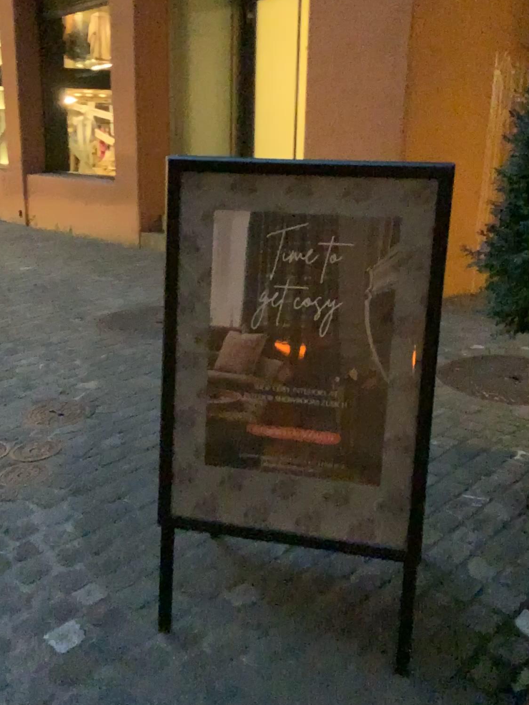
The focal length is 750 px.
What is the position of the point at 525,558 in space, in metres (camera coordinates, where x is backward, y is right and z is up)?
(-2.14, 0.75, -0.59)

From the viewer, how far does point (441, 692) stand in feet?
5.44

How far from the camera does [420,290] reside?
1.60m

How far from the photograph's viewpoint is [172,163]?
5.81 ft

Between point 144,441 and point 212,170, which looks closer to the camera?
point 212,170

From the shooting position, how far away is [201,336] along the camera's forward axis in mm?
1754

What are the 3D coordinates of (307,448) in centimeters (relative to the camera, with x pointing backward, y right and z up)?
(-173, 10, -22)

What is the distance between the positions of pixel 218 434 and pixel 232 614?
491 mm

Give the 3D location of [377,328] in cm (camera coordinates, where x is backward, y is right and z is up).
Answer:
(-165, 25, 5)

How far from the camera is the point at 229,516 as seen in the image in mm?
1800

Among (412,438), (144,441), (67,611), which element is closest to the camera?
(412,438)

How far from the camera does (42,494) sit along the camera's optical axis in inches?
97.7

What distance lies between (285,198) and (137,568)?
44.1 inches

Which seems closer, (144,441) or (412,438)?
(412,438)

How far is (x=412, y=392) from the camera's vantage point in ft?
5.39

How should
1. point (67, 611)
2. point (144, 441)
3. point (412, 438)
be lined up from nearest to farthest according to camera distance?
point (412, 438), point (67, 611), point (144, 441)

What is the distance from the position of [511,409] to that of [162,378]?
194cm

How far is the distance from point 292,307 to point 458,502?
1110mm

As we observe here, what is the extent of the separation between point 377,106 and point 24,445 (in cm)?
318

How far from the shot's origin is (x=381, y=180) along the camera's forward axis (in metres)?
1.58

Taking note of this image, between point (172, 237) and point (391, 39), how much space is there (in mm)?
3501

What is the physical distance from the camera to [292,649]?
1.78 metres

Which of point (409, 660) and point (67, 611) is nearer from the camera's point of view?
point (409, 660)
